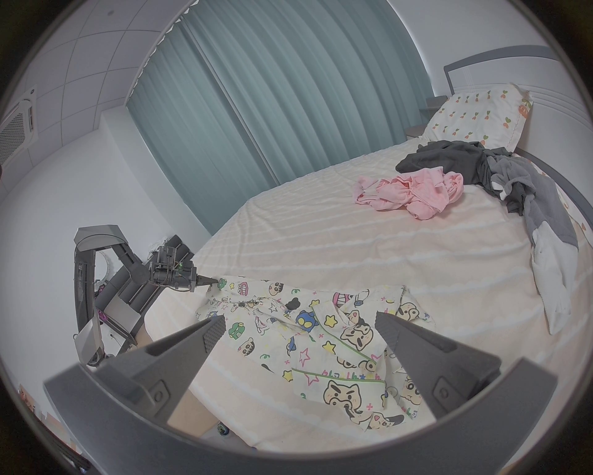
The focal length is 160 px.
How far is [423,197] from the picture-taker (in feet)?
1.091

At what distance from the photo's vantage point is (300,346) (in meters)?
0.229

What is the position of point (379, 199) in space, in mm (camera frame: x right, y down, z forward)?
(258, -119, 455)

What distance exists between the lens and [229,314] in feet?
1.287

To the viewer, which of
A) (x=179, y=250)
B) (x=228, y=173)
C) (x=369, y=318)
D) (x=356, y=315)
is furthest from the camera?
(x=179, y=250)

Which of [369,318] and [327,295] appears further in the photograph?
[327,295]

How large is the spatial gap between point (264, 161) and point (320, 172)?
26.70 inches

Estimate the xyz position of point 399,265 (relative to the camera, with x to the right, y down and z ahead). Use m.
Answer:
(0.211, 0.057, 0.289)

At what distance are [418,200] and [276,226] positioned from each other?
0.578 m

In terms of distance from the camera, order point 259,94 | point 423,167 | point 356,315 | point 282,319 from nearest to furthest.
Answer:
point 356,315 < point 282,319 < point 423,167 < point 259,94

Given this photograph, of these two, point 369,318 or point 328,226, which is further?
point 328,226

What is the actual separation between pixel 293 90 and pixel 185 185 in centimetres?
192.8

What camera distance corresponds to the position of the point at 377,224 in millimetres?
421

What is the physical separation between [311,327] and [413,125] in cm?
173.5

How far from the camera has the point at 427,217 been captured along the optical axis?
0.331 metres

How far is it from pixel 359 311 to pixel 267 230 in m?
0.598

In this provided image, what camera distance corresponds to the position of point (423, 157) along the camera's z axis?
1.237ft

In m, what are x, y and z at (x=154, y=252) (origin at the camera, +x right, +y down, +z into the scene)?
(-2.048, 0.211, 1.846)

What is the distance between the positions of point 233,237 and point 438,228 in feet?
3.107

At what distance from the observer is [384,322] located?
0.083m

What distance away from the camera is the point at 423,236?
0.305 meters

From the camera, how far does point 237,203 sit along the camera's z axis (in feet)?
6.572

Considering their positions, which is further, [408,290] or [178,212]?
[178,212]
